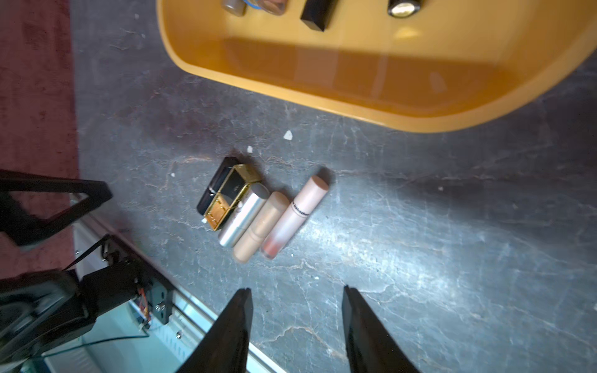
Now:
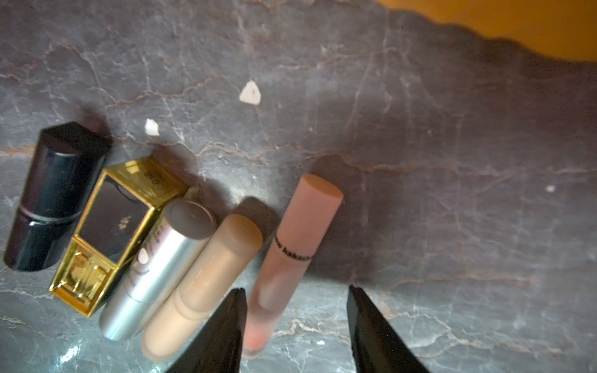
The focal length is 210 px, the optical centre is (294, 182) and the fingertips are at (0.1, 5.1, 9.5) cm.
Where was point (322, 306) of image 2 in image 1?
[317, 252]
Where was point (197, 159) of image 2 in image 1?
[265, 164]
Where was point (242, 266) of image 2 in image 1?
[278, 215]
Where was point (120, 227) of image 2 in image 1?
[234, 190]
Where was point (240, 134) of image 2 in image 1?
[283, 153]
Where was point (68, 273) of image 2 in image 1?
[212, 209]
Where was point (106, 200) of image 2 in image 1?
[232, 178]
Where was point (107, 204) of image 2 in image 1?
[232, 180]
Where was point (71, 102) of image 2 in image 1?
[224, 138]
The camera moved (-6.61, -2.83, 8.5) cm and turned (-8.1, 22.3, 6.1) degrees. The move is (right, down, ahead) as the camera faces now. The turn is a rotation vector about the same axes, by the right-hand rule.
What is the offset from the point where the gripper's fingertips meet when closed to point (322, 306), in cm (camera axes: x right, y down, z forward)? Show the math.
Same point in image 1: (317, 252)
Lens distortion: small
With the camera's turn undone = (317, 252) rotated by (8.1, -22.3, -6.1) degrees = (240, 223)
Parallax in y = 223 − 306 = -83 px
Pixels from centre = 223 − 182 = 41 px
Depth = (focal length × move down − pixels from centre × move ahead) ÷ parallax = (210 × (-2.83) − 41 × 8.5) ÷ (-83) = (-594.3 − 348.5) ÷ (-83) = -942.8 ÷ (-83) = 11.4 cm
Right of the camera ≈ 1.5 cm
Down from the camera ≈ 6.4 cm
From the fingertips = (right, down, depth) − fingertips = (1.5, 6.4, 11.4) − (0.1, 5.1, 9.5) = (1.4, 1.3, 1.9) cm
Would the fingertips close on that exact spot? no
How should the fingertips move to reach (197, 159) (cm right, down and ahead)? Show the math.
Same point in image 1: (265, 164)
Lens distortion: small
With the camera's turn undone = (265, 164) rotated by (8.1, -22.3, -6.1) degrees = (166, 137)
Parallax in x = 166 − 197 = -31 px
Pixels from centre = 166 − 294 = -128 px
Depth = (focal length × move right − pixels from centre × move ahead) ÷ parallax = (210 × (-6.61) − (-128) × 8.5) ÷ (-31) = (-1388.1 − (-1088)) ÷ (-31) = -300.1 ÷ (-31) = 9.7 cm
Right of the camera = (x − centre x) × depth ÷ focal length = (197 − 294) × 9.7 ÷ 210 = -4.5 cm
Down from the camera = (y − centre y) × depth ÷ focal length = (159 − 182) × 9.7 ÷ 210 = -1.1 cm
From the fingertips = (right, down, depth) − fingertips = (-4.5, -1.1, 9.7) − (0.1, 5.1, 9.5) = (-4.6, -6.2, 0.2) cm
Would the fingertips close on that exact spot? no
